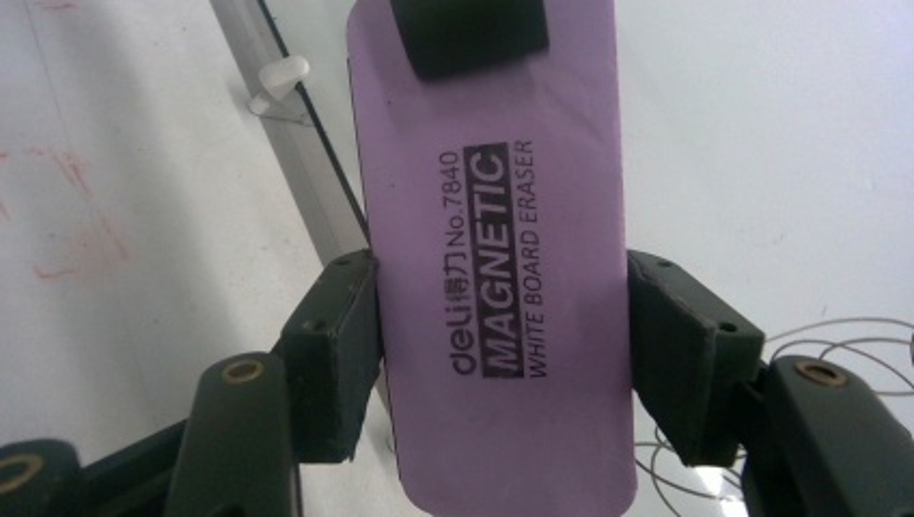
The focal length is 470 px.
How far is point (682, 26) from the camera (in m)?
0.21
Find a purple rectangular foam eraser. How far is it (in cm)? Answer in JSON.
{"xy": [490, 143], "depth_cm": 7.8}
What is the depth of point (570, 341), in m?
0.08
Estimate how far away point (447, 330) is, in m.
0.08
